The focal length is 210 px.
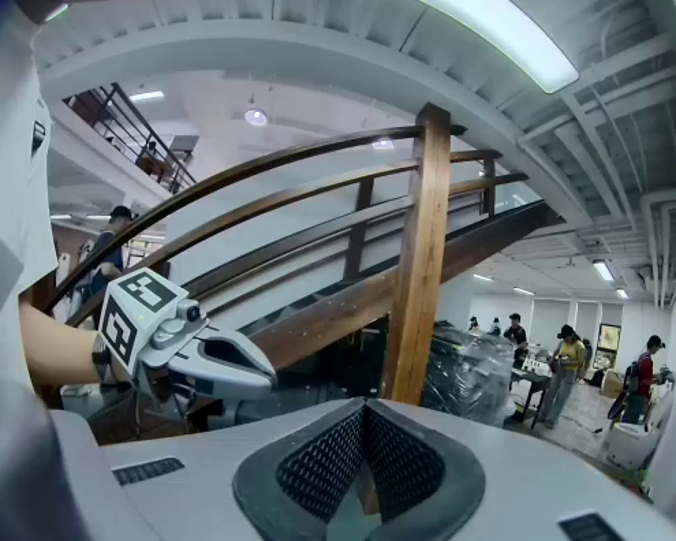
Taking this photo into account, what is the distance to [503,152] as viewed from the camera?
1094mm

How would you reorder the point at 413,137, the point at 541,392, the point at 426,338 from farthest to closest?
the point at 541,392
the point at 413,137
the point at 426,338

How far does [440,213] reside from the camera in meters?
0.892

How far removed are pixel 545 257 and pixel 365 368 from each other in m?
4.131

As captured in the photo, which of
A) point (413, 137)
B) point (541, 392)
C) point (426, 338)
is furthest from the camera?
point (541, 392)

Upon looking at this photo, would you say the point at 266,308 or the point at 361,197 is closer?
the point at 266,308

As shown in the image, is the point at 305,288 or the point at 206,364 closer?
the point at 206,364

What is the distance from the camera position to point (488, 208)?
2.748 m

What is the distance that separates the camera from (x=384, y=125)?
7.510ft

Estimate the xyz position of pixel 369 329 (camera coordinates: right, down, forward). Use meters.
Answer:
(0.216, 0.416, 1.391)

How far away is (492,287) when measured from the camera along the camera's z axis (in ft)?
13.740

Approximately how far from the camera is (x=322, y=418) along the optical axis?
81 millimetres

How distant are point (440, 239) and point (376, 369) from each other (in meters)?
1.021

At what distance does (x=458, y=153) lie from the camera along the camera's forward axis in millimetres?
1028

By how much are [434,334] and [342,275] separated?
4.109 feet

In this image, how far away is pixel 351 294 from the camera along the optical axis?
0.939 m

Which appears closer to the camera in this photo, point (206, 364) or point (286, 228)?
point (206, 364)

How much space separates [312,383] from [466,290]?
2519mm

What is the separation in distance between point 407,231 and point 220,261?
75.56 inches

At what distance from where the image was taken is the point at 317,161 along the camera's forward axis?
239.5cm

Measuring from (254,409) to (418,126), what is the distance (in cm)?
160.3

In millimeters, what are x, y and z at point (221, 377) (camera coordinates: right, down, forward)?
(-114, 98, 172)

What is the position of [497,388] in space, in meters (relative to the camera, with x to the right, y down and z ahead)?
(1.087, 0.794, 1.018)
